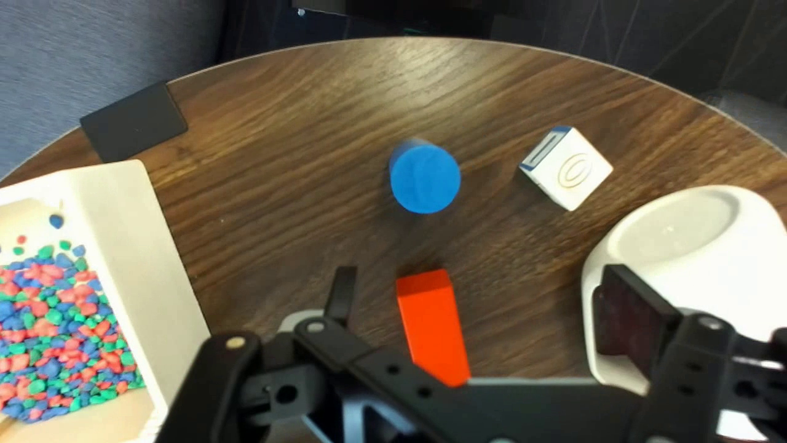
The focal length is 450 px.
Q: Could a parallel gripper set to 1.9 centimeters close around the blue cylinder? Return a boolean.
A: False
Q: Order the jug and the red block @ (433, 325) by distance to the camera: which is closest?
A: The jug
